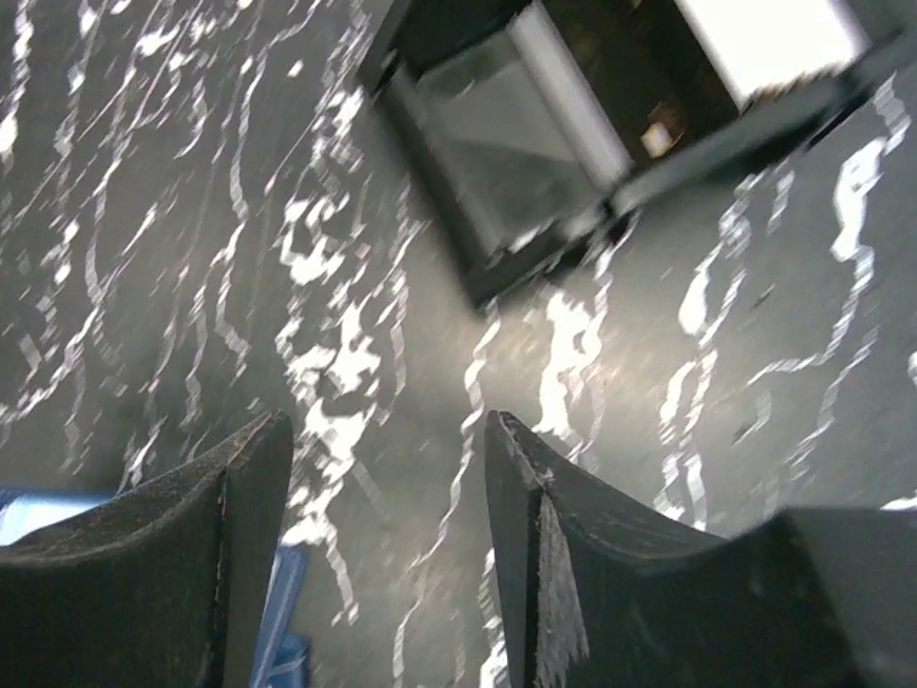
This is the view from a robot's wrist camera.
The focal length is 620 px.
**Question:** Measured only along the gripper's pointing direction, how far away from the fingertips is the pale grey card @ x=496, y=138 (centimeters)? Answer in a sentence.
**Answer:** The forward offset of the pale grey card @ x=496, y=138 from the gripper's fingertips along the approach axis is 17.2 centimetres.

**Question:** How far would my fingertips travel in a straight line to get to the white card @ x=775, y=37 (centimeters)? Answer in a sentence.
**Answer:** The gap between the jaw tips and the white card @ x=775, y=37 is about 20.8 centimetres.

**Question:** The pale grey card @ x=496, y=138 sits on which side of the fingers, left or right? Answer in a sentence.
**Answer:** Relative to the gripper, the pale grey card @ x=496, y=138 is on the right.

